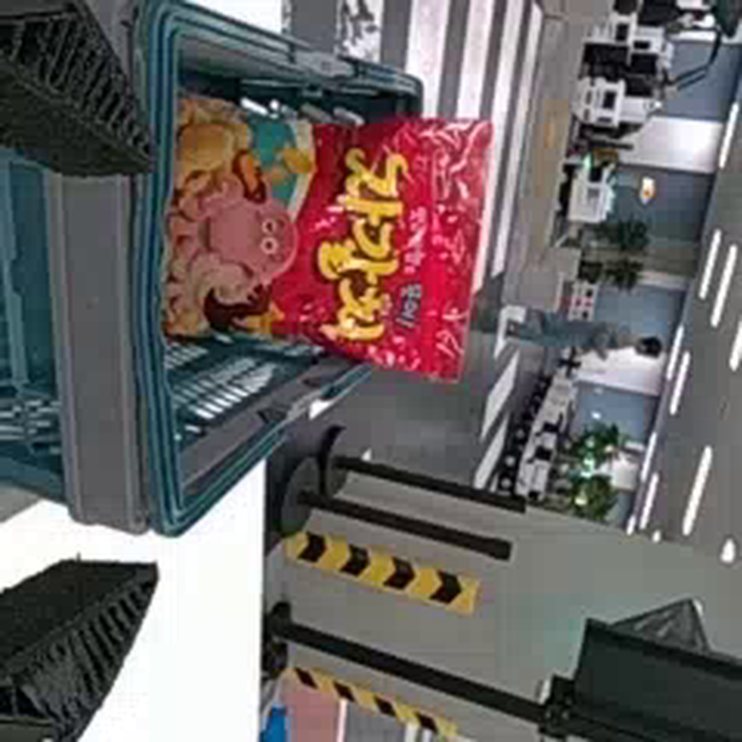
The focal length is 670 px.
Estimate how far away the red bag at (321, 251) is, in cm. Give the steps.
Real span ≈ 14.0 cm
Edge pixels: (310, 337), (338, 125)
Span in pixels = sqrt((338 - 310)^2 + (337 - 125)^2) = 214 px
Distance = focal length * real span / span in pixels = 670 * 14.0 / 214 = 43.8 cm
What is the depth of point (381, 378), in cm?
352.2
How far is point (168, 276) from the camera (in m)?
0.428
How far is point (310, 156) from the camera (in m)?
0.428
